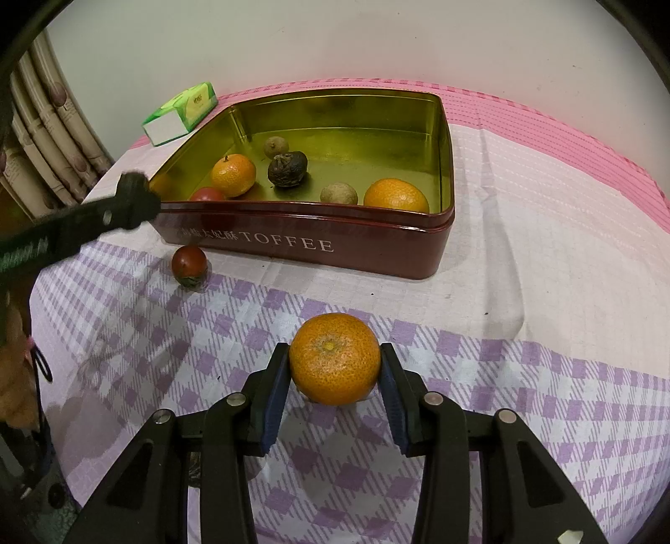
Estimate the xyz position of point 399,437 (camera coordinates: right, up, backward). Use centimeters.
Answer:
(2.1, -4.9, -7.1)

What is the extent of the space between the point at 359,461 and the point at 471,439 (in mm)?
63

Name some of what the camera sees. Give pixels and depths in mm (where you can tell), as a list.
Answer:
- orange (334, 358): 99 mm
- loose tomato (189, 262): 153 mm
- curtain (46, 138)
- red toffee tin (436, 247): 121 mm

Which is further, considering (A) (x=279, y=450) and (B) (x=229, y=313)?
(B) (x=229, y=313)

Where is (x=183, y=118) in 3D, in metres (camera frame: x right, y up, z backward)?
(-0.253, 0.281, -0.315)

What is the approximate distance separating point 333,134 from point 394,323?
0.21m

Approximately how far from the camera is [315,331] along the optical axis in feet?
0.36

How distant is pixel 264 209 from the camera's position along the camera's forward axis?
12.7 cm

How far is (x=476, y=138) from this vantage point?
215mm

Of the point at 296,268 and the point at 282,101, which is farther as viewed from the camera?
the point at 282,101

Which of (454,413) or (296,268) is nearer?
(454,413)

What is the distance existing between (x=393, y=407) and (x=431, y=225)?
78 millimetres

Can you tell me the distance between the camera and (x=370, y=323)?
13.7cm

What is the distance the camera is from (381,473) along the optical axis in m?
0.10

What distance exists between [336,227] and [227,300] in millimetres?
87

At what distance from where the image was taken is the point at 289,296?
0.15 metres

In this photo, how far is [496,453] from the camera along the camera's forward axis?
0.05m

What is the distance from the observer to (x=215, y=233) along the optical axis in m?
0.16
